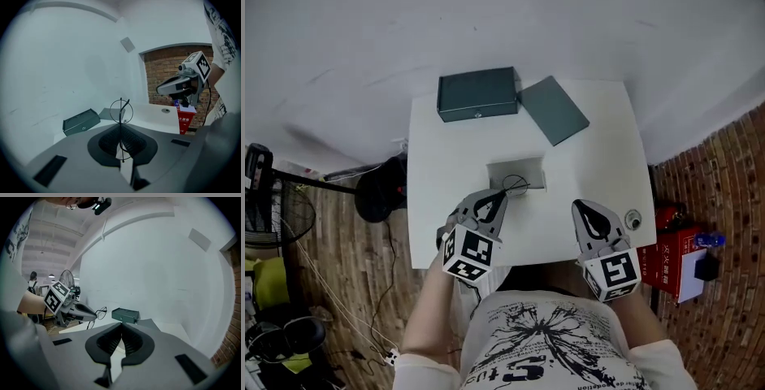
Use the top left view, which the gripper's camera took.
Give the depth of the point at [132, 56] relative to the camera.
~810mm.
distance from the point at [132, 56] to the point at [140, 121]?
~938mm.
From the camera, how far is the point at [170, 101]?
~828mm.
Depth-wise, which is further back, the point at [140, 121] or the point at [143, 73]?
The point at [143, 73].
How far away from the viewer does the point at [112, 84] sit?
~650mm.
Distance from the point at [170, 101] to the point at [112, 84]?
~1028mm.
How far does the point at [77, 117] lie from the point of view of this shot?
~358mm.
How far away does the point at [168, 57] sit from the point where this was shot?
~631mm.
